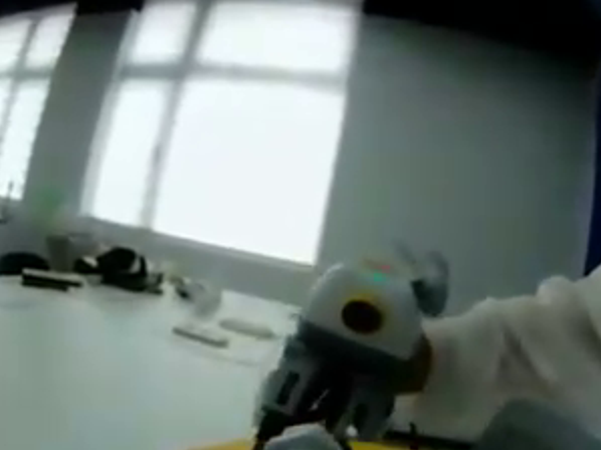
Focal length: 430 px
Operator: Work out how far the spot at pixel [127, 25] is from the camera's viewpoint. A rough figure will do.
Robot: 2.6 m
Operator: In terms of distance to the camera, which is greater: the spot at pixel [388, 340] or the spot at pixel [459, 121]?
Robot: the spot at pixel [459, 121]
Operator: How far are the spot at pixel [388, 340] and the spot at pixel [459, 121] from each other? A rough figure will do.
Robot: 2.3 m
Operator: Say the depth of the spot at pixel [338, 35]. A rough figure will do.
Robot: 2.4 m
Operator: What is the distance between the camera and the spot at pixel [220, 93]? A rough figure will do.
Robot: 2.5 m
Operator: Estimate the distance between the camera and the spot at pixel [204, 422]. A rough figure will do.
Robot: 0.6 m
Operator: What is the distance between the camera and the spot at pixel [246, 328]? A rough figure will do.
Robot: 1.3 m
